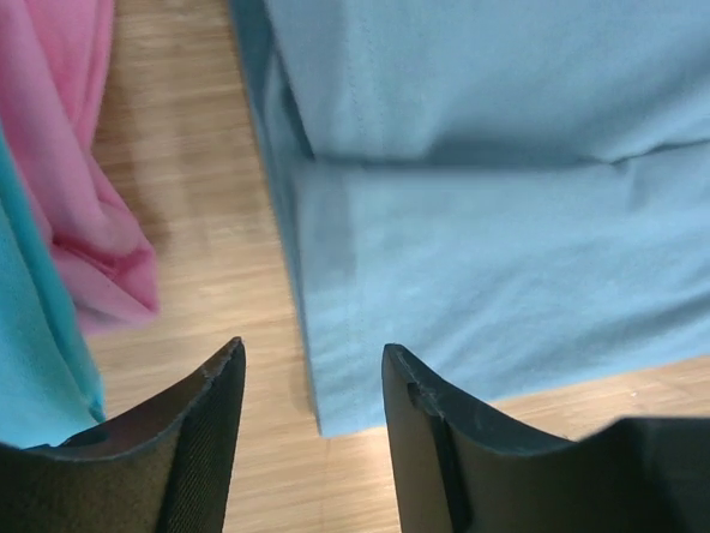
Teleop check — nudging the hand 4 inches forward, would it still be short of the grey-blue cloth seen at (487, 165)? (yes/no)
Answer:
no
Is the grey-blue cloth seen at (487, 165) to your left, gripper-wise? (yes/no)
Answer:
no
